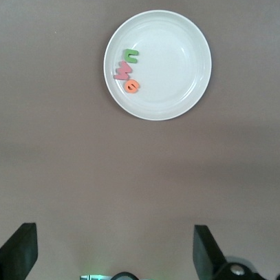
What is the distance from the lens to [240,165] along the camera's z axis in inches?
22.49

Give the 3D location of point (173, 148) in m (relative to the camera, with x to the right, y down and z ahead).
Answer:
(0.070, 0.019, 0.561)

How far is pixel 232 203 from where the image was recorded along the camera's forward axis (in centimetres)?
60.0

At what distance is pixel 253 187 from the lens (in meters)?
0.587

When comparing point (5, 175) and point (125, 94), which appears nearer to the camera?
point (125, 94)

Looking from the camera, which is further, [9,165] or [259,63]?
[9,165]

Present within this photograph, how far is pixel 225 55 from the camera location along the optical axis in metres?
0.502

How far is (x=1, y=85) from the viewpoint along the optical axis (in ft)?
1.706

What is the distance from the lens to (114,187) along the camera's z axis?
1.937 feet

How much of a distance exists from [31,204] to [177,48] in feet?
1.520

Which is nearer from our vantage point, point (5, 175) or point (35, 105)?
point (35, 105)

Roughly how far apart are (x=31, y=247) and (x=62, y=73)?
42.6 centimetres

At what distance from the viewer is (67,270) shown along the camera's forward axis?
0.664 m

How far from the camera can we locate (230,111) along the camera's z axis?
536 mm

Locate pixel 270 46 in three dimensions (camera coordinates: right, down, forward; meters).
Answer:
(0.246, -0.176, 0.497)

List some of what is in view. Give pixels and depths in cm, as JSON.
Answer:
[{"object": "beige plate", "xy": [178, 64], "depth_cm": 50.3}]

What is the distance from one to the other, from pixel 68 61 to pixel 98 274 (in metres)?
0.513

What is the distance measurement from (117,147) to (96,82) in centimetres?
14.1
